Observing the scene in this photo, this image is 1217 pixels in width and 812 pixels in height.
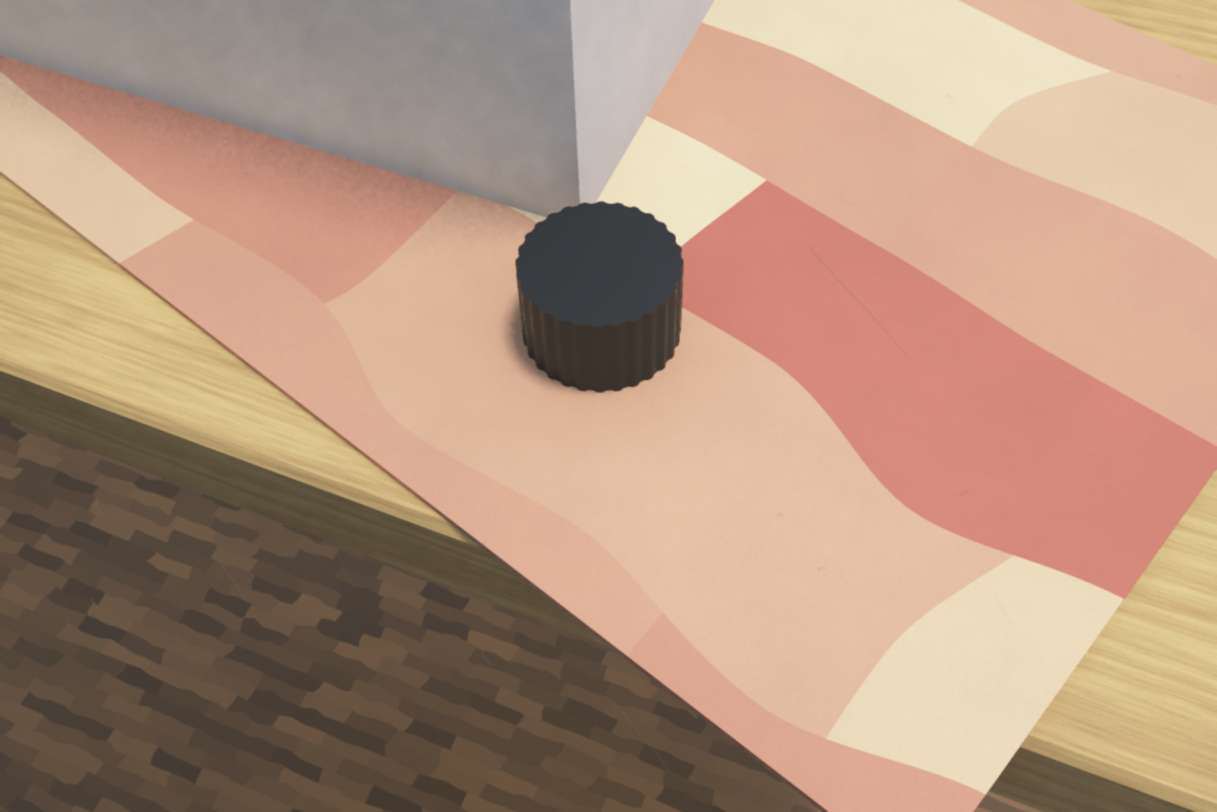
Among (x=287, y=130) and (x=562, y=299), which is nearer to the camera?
(x=562, y=299)

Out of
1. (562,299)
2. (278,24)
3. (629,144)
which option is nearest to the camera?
(562,299)

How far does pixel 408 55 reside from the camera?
0.305 metres

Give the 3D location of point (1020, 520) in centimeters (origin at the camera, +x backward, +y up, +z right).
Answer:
(-27.6, -2.3, 8.4)

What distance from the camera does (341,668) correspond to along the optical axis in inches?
45.27

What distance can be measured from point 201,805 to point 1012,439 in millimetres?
948

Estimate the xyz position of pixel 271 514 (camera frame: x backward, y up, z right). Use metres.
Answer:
(-0.310, -0.025, -0.077)

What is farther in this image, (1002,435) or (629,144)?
(629,144)

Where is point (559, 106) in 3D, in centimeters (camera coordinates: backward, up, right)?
(-29.8, 6.6, -1.1)

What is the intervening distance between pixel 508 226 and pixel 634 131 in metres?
0.044

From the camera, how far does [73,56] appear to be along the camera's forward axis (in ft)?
1.166

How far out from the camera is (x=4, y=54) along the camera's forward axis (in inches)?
14.46

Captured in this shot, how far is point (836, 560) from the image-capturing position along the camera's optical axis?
27.2 cm

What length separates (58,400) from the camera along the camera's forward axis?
0.309 metres

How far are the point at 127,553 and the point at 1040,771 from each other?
3.593ft

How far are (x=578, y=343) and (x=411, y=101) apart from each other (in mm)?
77

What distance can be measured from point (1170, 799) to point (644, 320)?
0.444 ft

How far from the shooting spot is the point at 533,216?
329mm

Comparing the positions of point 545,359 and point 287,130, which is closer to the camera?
point 545,359

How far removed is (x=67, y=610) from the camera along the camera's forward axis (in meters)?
1.187

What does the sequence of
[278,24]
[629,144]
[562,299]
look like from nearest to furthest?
[562,299], [278,24], [629,144]

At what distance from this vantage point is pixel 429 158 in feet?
1.081

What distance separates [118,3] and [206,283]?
0.248 ft
